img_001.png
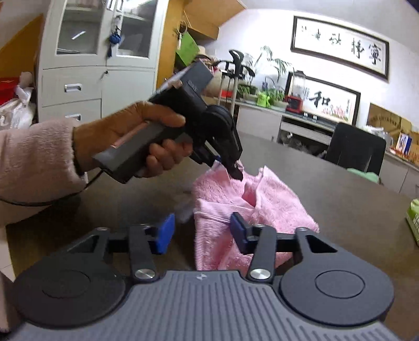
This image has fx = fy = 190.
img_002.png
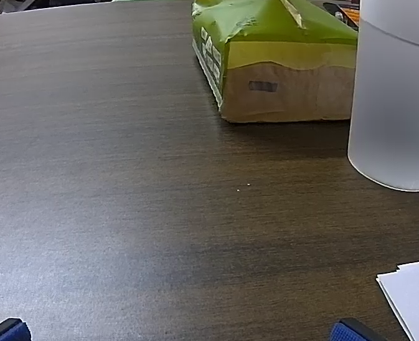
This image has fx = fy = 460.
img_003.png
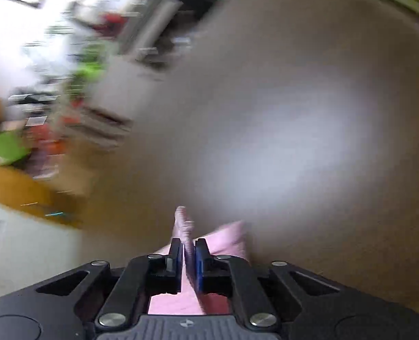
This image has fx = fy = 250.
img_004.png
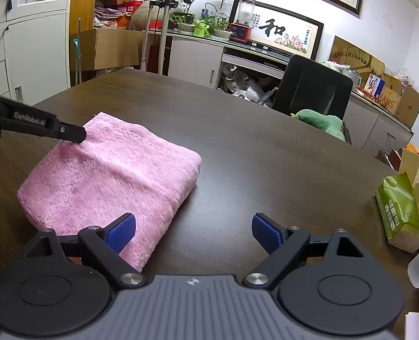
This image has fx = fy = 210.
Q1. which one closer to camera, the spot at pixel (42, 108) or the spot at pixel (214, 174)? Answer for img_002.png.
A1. That's the spot at pixel (214, 174).

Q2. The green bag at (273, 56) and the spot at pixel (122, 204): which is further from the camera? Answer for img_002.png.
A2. The green bag at (273, 56), it's more distant.

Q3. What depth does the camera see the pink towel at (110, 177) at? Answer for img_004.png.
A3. Close to 189 mm.

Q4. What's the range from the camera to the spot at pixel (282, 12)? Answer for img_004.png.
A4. Approximately 1490 mm.

